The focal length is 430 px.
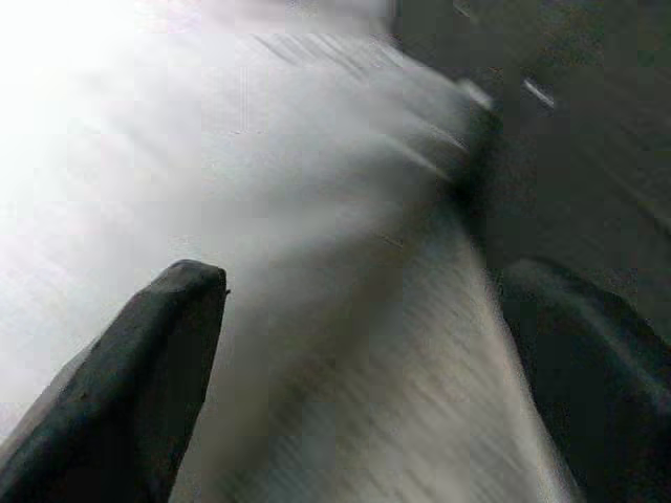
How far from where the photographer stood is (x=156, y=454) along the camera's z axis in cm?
6.7

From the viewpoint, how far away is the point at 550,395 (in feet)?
0.269

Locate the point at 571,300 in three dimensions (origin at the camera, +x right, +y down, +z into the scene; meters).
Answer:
(0.041, 0.009, 0.075)

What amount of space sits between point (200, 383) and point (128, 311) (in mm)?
26

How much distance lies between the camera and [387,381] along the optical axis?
31.3cm

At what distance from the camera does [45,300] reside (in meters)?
0.143

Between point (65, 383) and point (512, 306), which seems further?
point (512, 306)

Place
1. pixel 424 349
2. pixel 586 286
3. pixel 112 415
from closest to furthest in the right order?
1. pixel 112 415
2. pixel 586 286
3. pixel 424 349

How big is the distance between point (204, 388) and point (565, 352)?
0.234 ft

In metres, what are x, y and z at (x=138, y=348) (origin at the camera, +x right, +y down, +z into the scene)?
(-0.028, 0.014, 0.062)

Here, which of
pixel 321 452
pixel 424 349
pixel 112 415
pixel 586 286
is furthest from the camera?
pixel 424 349

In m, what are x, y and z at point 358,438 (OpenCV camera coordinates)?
(0.014, 0.123, 0.277)

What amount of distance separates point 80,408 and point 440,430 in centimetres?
27.7

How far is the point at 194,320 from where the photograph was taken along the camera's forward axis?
0.260 ft

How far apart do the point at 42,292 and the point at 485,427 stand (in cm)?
27.6

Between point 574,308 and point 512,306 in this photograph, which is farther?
point 512,306

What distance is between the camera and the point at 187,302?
7.5 centimetres

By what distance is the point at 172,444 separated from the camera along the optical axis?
7.3 centimetres

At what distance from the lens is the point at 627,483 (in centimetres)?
6.2

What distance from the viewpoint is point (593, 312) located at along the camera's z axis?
0.071 meters

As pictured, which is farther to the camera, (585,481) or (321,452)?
(321,452)

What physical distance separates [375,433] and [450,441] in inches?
1.97
